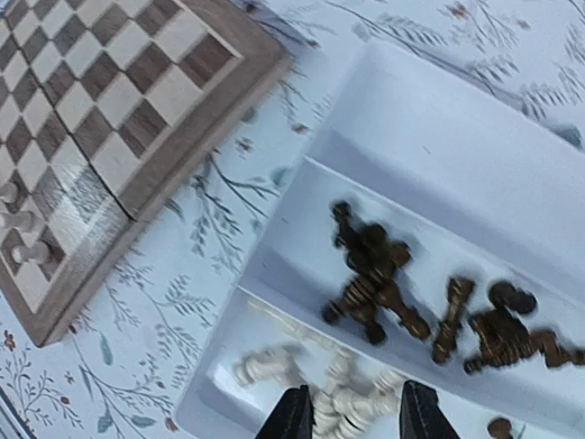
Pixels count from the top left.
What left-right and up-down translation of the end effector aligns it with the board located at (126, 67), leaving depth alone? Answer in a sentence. To line the gripper up with the board located at (126, 67), it should move 15.2 cm to the left and 7.9 cm up.
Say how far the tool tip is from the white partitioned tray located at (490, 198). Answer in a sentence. The gap between the jaw tips and the white partitioned tray located at (490, 198) is about 17.4 cm.
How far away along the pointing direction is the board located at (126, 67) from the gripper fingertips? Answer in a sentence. Looking down the gripper's axis, the fingertips are behind the board located at (126, 67) by 17.8 cm.
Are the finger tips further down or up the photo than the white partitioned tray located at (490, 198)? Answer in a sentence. In the photo, the finger tips appear further down.
